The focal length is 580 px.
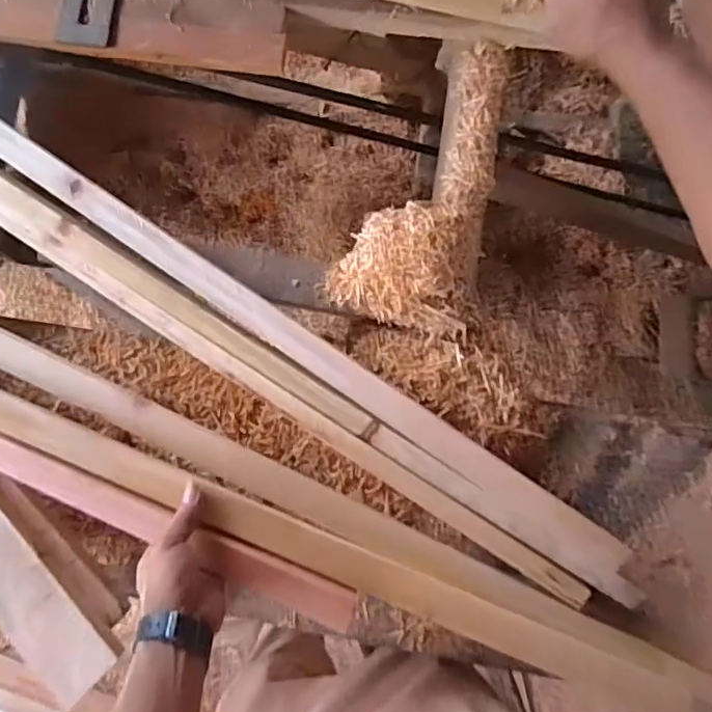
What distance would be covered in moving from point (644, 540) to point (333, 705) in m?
0.382

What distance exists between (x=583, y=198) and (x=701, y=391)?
1.648ft

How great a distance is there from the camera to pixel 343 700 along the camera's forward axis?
2.214 ft

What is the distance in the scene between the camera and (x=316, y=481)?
69.0 cm

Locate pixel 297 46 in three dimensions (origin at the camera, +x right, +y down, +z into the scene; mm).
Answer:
(-116, -619, 1077)

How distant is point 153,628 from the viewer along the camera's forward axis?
1.690 ft

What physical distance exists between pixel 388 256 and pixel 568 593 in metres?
0.392

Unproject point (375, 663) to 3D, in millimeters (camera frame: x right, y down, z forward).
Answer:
(16, 340, 736)

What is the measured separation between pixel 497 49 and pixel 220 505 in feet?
1.884

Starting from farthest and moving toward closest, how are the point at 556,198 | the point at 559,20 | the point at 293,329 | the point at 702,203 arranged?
the point at 556,198
the point at 293,329
the point at 559,20
the point at 702,203

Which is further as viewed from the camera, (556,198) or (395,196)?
(395,196)

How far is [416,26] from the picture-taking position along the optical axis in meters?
0.604

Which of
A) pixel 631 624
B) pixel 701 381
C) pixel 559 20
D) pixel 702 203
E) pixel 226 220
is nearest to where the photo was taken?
pixel 702 203

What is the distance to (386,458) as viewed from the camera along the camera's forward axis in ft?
2.169

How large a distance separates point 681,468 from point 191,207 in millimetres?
1101

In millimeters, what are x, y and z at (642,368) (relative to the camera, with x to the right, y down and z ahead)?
(647, 14, 1439)

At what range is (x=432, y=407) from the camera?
2.191 ft

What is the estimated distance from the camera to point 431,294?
2.079 ft

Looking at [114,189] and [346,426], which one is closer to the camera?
[346,426]

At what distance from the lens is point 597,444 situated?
28.43 inches

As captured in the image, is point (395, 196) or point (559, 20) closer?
point (559, 20)

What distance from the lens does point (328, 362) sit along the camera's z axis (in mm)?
635

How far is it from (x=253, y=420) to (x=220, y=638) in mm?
991
